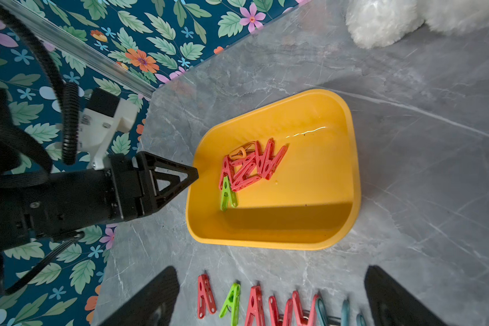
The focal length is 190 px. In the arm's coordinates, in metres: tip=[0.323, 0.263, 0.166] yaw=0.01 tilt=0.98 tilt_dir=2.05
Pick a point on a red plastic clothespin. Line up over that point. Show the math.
Red plastic clothespin: at (305, 324)
Spot straight below the gripper: (344, 261)
Offset right in the image ~ -0.048 m
Offset up in the image ~ -0.062 m
Image right, in the arm's axes = (cos(yaw), sin(yaw)) = (cos(0.01), sin(0.01)) = (1.000, 0.010)
Image up, in the arm's axes = (-sin(yaw), cos(yaw)) = (-0.010, 1.000)
Move = offset right * image right + offset up * image up = -0.048 * (1.000, 0.010) + (-0.062) * (-0.010, 1.000) = (-0.047, -0.062) m
New position = tip + move = (0.323, 0.263) + (-0.047, -0.062) = (0.276, 0.201) m
Distance to move = sqrt((-0.047)**2 + (-0.062)**2) = 0.078 m
Already lined up (within 0.02 m)? 0.078 >= 0.02, so no
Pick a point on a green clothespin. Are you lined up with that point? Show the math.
Green clothespin: at (232, 299)
Spot straight below the gripper: (344, 261)
Offset right in the image ~ -0.163 m
Offset up in the image ~ -0.054 m
Image right, in the arm's axes = (cos(yaw), sin(yaw)) = (cos(0.01), sin(0.01)) = (1.000, 0.010)
Image up, in the arm's axes = (-sin(yaw), cos(yaw)) = (-0.010, 1.000)
Move = offset right * image right + offset up * image up = -0.163 * (1.000, 0.010) + (-0.054) * (-0.010, 1.000) = (-0.162, -0.056) m
New position = tip + move = (0.323, 0.263) + (-0.162, -0.056) = (0.161, 0.207) m
Distance to move = sqrt((-0.162)**2 + (-0.056)**2) = 0.171 m
Lined up (within 0.02 m)? 0.171 >= 0.02, so no
